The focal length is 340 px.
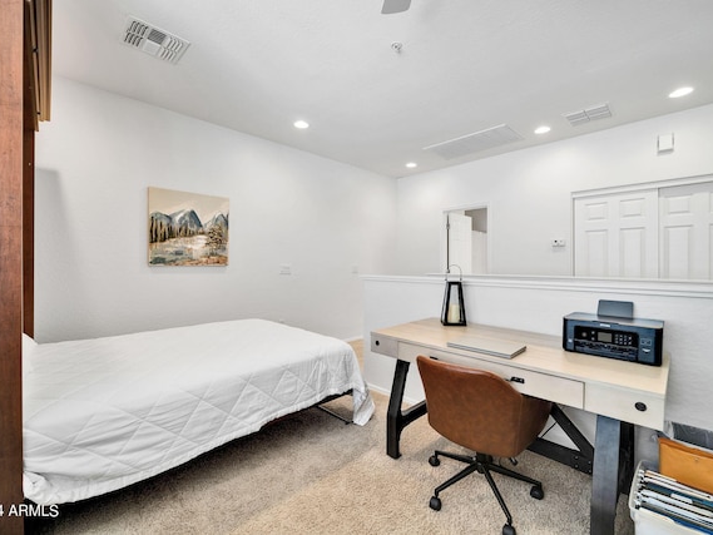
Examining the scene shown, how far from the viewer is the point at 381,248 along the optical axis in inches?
217

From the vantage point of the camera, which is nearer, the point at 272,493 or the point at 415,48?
the point at 272,493

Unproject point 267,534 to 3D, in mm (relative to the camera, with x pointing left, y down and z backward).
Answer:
(378, 1141, -1455)

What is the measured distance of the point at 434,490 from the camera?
1683 mm

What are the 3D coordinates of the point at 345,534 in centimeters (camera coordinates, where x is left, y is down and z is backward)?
(5, 114, -145)

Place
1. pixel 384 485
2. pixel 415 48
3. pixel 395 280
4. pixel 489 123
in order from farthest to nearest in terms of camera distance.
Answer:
pixel 489 123 > pixel 395 280 > pixel 415 48 > pixel 384 485

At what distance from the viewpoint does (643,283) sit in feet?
5.84

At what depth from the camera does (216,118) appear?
3.50 meters

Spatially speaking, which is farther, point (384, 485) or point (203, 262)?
point (203, 262)

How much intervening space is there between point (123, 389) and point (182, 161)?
2552 mm

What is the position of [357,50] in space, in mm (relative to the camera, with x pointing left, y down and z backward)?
(-12, -1503, -2329)

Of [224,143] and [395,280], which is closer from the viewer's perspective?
[395,280]

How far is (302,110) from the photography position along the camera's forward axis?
3.28m

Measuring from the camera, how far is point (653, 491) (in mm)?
1240

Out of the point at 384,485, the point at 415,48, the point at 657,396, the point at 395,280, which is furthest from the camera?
the point at 395,280

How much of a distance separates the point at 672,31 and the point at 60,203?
456cm

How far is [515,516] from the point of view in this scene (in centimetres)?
153

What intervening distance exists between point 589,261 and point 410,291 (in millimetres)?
2430

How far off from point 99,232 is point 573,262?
4.82 m

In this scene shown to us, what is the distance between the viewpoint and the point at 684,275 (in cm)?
314

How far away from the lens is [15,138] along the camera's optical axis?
1.15 meters

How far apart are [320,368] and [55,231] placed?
2.46 metres

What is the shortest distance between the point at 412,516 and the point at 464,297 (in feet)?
4.49
